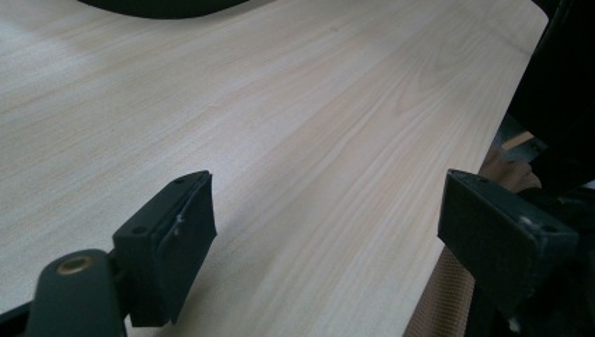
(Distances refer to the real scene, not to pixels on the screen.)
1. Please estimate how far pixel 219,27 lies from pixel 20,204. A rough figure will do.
14 cm
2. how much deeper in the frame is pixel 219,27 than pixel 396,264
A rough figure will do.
3 cm
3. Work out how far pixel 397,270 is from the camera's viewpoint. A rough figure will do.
16 cm
